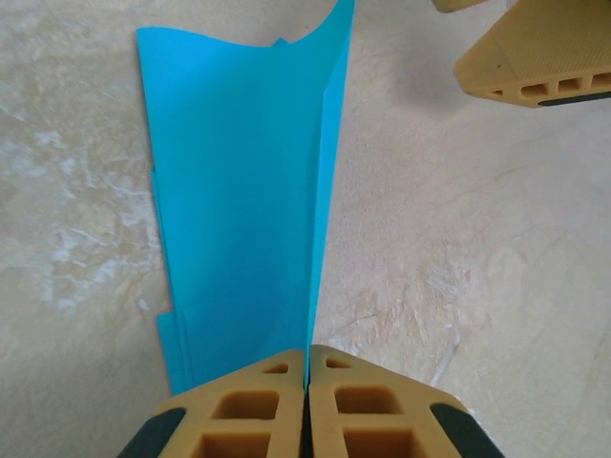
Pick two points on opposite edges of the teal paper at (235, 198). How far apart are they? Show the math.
Physical span: about 6.3 cm
Endpoints: (156, 204), (331, 191)
Span in the image = sqrt((331 - 156)^2 + (204 - 191)^2) = 175 px
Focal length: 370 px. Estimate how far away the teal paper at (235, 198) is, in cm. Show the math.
Depth = focal length * physical span / span in the image = 370 * 6.3 / 175 = 13.3 cm
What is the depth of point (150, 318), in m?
0.10
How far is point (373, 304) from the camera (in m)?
0.13
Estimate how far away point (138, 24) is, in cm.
13.6
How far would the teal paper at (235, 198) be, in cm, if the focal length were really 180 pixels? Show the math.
Depth = focal length * physical span / span in the image = 180 * 6.3 / 175 = 6.5 cm
